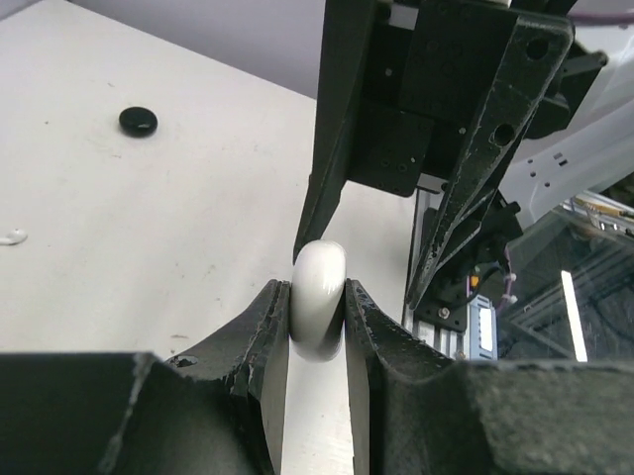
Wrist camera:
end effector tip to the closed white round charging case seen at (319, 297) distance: 0.5 inches
